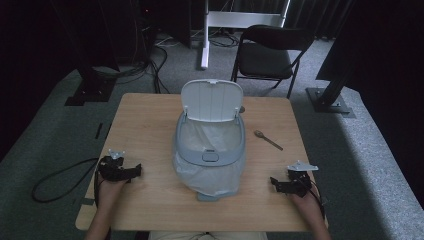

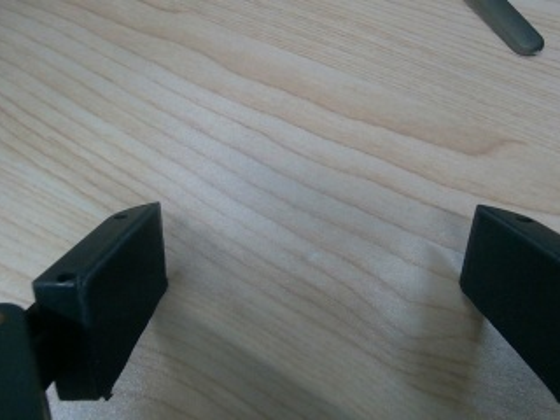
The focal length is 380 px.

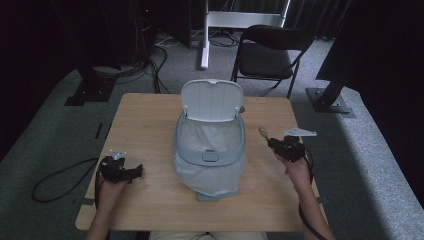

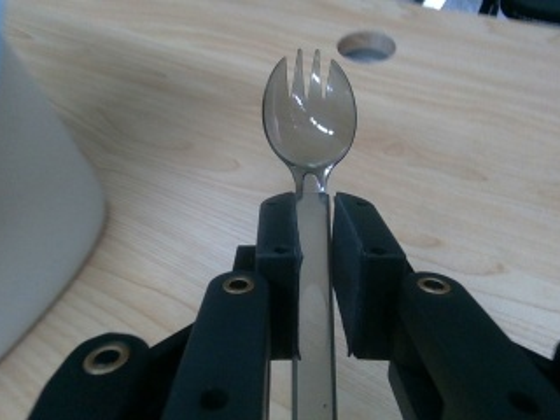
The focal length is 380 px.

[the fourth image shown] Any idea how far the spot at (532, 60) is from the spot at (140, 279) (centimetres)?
33

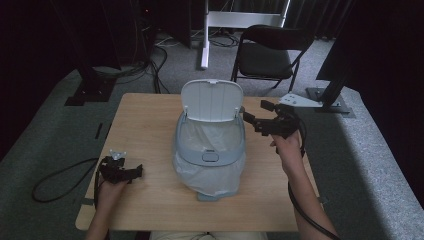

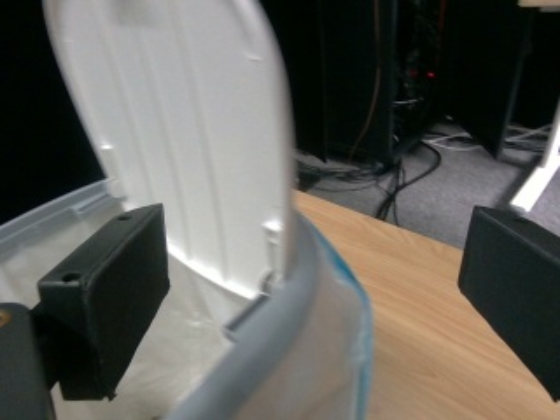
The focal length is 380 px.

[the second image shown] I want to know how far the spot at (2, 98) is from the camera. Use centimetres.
14

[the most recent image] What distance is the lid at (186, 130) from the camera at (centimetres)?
16

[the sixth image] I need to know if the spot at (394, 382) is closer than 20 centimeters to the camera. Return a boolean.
False

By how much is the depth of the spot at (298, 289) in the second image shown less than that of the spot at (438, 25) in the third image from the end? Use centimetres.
24

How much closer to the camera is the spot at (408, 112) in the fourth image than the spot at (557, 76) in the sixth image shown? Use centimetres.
136

